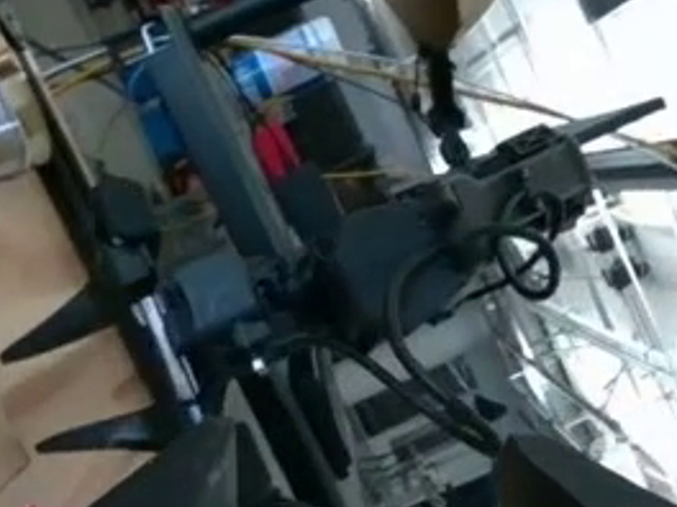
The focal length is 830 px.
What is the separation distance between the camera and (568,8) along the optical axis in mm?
4595

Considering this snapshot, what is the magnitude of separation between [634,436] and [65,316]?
4.607 metres

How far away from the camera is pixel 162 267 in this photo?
16.98 inches

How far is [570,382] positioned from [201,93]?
3.909 m

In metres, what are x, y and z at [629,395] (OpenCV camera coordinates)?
(1.597, 0.790, 4.601)

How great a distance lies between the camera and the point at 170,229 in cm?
45.1

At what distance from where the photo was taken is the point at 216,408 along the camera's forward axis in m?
0.429

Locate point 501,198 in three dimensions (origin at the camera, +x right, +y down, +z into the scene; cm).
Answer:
(9.8, -3.2, 51.4)

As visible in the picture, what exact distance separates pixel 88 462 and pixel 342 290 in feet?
0.737

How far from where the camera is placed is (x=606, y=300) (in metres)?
4.760

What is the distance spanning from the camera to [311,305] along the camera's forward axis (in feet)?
1.425

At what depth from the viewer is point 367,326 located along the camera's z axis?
0.405m

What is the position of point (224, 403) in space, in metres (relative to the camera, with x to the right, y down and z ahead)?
(-0.062, 0.081, 0.439)

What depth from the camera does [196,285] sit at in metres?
0.401

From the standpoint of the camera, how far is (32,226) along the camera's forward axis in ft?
2.014
